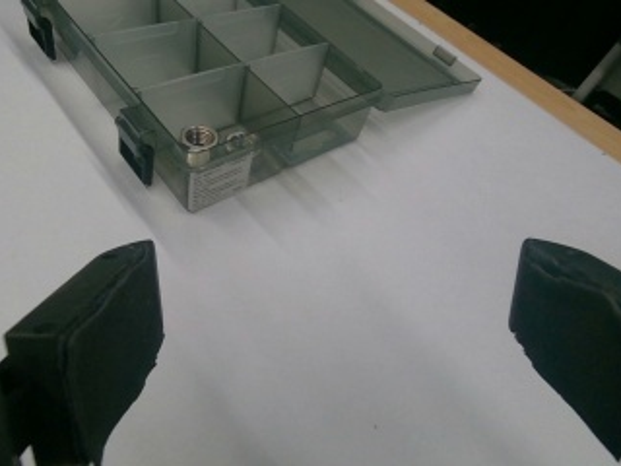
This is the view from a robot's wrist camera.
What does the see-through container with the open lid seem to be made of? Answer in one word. Plastic
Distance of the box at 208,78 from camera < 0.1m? No
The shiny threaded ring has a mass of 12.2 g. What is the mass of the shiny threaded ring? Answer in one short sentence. The shiny threaded ring has a mass of 12.2 g.
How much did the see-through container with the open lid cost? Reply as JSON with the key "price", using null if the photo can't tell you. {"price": null}
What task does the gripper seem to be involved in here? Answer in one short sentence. It seems to be putting small metal parts into a divided box, or taking them out.
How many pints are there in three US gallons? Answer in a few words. 24 US pints
